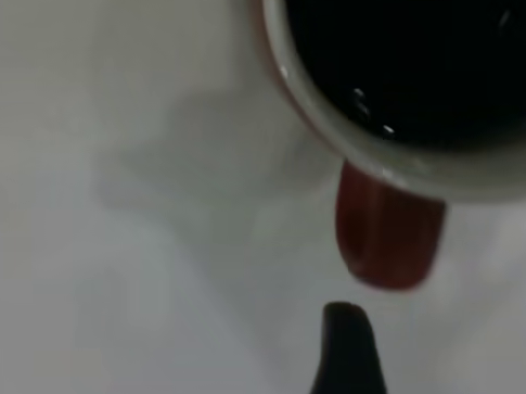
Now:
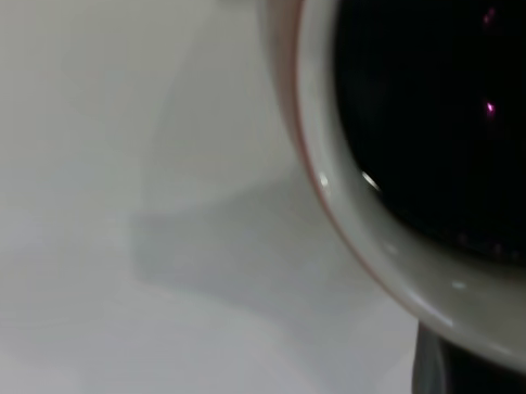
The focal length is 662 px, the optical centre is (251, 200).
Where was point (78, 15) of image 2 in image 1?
out of view
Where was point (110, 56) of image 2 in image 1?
out of view
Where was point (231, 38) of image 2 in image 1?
out of view
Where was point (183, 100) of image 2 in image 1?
out of view
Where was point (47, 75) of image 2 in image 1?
out of view
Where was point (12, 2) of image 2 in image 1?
out of view
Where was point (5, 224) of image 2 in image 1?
out of view
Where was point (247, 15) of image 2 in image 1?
out of view
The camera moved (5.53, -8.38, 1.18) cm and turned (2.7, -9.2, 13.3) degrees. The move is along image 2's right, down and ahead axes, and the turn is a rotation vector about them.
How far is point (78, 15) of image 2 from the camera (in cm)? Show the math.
Match in image 1: out of view, so can't triangulate
Depth by eye ≈ 17.7 cm
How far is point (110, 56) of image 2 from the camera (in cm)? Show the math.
Match in image 1: out of view, so can't triangulate
Depth by eye ≈ 18.0 cm
